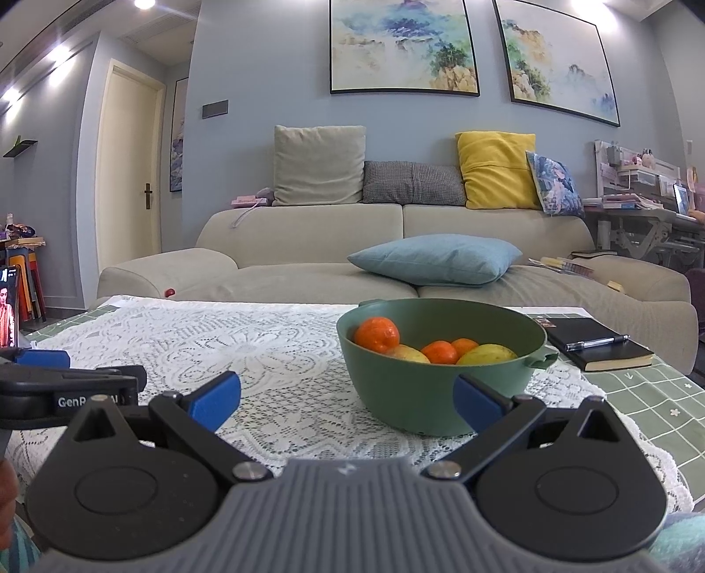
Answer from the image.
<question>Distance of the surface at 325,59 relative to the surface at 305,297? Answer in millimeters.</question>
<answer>~1452 mm.</answer>
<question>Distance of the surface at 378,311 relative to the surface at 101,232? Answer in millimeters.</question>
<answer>~2704 mm.</answer>
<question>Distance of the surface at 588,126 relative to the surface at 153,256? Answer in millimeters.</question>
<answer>~2313 mm.</answer>
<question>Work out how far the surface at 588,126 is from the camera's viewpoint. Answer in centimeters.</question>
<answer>~134.9 cm.</answer>
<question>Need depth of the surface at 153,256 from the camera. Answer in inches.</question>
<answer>~43.3 in.</answer>
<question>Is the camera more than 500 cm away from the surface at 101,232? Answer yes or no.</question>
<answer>No.</answer>
